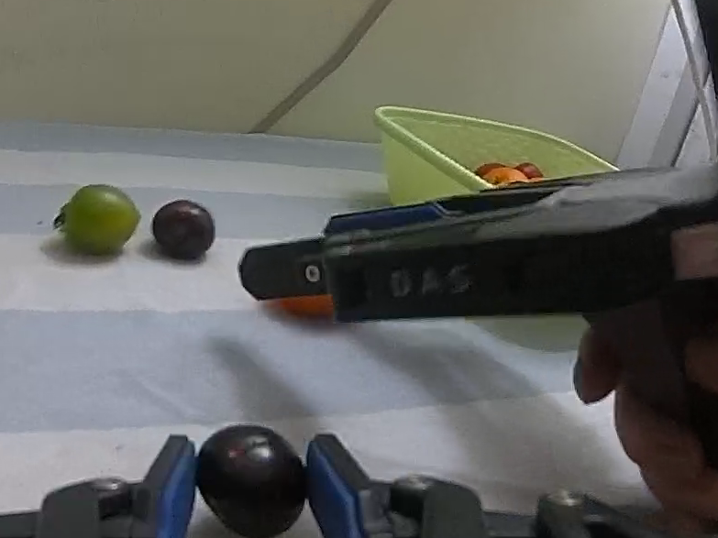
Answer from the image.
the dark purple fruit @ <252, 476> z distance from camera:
144 millimetres
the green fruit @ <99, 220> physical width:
30 millimetres
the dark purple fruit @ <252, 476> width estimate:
23 millimetres
